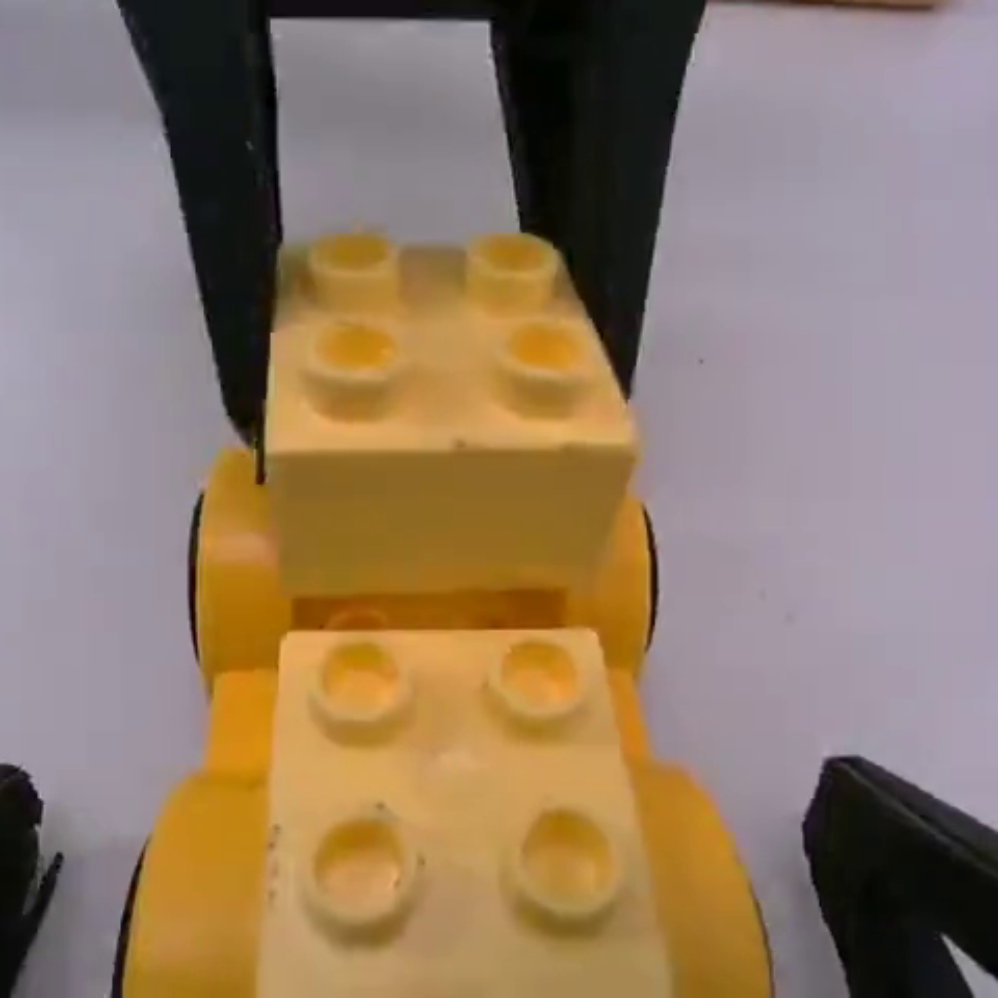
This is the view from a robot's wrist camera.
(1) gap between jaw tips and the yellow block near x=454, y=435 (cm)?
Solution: I estimate 4.7 cm.
